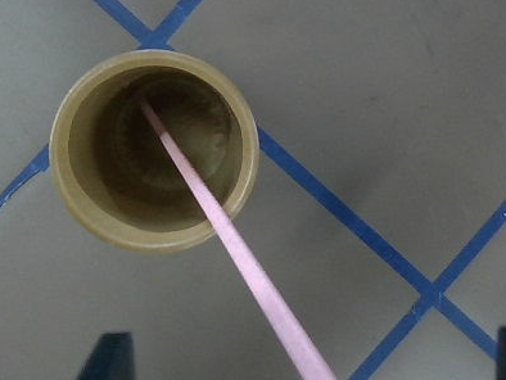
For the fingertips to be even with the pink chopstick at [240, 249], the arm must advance 57 millimetres.
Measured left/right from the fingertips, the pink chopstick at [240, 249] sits 22 millimetres left.
